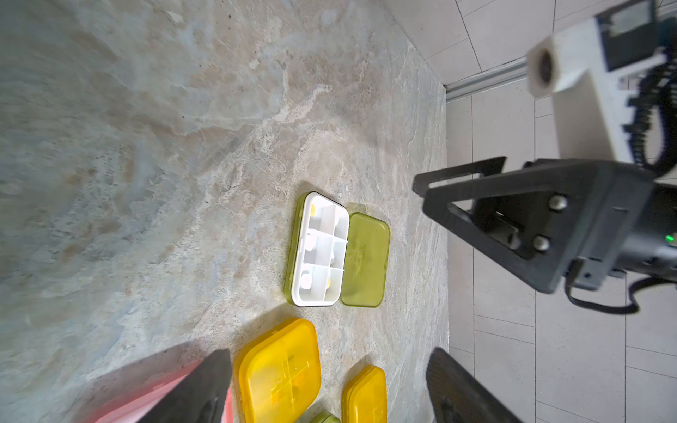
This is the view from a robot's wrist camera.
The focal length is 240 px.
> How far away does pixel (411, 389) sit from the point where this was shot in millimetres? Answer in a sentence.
From where the picture was taken, pixel (411, 389) is about 408 millimetres away.
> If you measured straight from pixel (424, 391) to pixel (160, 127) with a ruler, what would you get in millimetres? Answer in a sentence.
Going straight from pixel (424, 391) to pixel (160, 127) covers 558 millimetres.
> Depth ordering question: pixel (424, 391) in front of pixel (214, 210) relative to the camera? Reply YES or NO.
NO
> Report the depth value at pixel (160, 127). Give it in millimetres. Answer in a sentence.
The z-distance from the camera to pixel (160, 127) is 135 millimetres.
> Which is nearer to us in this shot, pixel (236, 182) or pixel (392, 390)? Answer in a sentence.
Of pixel (236, 182) and pixel (392, 390), the shallower in depth is pixel (236, 182).
